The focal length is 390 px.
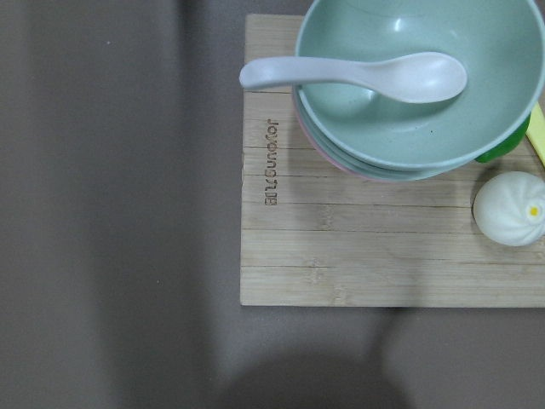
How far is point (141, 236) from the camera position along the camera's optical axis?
1.086 feet

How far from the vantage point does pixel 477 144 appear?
0.211 metres

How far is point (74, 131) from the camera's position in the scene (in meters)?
0.327

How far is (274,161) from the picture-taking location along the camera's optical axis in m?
0.320

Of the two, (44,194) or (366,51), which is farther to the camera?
(44,194)

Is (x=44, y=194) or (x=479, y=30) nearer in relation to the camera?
(x=479, y=30)

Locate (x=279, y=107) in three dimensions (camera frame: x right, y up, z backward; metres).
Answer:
(0.005, 0.077, -0.318)

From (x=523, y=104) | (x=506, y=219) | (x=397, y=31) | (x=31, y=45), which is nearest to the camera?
(x=523, y=104)

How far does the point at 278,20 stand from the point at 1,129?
24.6cm

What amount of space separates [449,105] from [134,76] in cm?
24.3

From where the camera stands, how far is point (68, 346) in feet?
1.092

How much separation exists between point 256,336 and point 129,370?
0.366ft

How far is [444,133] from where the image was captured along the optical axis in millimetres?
251

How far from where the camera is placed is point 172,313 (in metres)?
0.334

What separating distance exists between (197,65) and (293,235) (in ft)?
0.531

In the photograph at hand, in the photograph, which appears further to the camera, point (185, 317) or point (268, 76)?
point (185, 317)

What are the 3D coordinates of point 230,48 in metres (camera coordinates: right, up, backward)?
(-0.036, 0.129, -0.328)

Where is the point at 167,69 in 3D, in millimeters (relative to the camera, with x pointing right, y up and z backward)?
(-88, 111, -327)

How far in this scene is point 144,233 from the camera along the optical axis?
331mm

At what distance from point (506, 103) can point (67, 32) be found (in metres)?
0.328

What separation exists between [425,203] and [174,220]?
20.9cm

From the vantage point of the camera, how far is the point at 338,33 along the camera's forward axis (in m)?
0.255

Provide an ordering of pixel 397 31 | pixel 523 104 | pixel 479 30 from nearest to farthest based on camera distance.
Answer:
pixel 523 104 < pixel 479 30 < pixel 397 31
